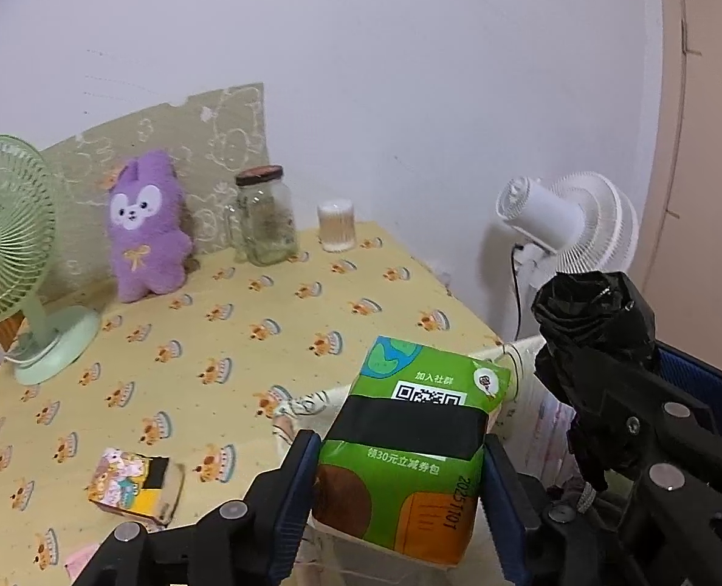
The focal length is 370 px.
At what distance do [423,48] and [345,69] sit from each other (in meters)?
0.152

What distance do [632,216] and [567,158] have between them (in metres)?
0.295

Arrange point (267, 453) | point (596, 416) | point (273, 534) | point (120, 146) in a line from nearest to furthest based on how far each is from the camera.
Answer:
point (273, 534) → point (596, 416) → point (267, 453) → point (120, 146)

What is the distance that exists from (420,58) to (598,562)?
724 millimetres

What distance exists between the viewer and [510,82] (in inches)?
25.59

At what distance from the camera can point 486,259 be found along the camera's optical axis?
2.779 ft

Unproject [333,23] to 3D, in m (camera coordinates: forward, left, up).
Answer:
(0.512, 0.057, 0.458)

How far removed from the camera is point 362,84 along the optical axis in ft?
1.911

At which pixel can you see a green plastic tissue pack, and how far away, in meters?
(412, 453), 0.097 meters

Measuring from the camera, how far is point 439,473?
9.0cm

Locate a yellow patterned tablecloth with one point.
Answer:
[294, 308]

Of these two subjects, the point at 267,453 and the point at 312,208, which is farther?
the point at 312,208

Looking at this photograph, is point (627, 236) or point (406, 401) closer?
point (406, 401)

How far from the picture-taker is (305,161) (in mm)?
619

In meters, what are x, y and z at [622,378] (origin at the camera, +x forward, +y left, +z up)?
(0.083, -0.072, -0.022)

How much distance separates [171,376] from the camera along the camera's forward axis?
0.352 m

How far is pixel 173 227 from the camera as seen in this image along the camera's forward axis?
509mm

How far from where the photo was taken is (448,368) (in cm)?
11.7

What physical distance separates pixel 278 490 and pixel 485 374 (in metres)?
0.074
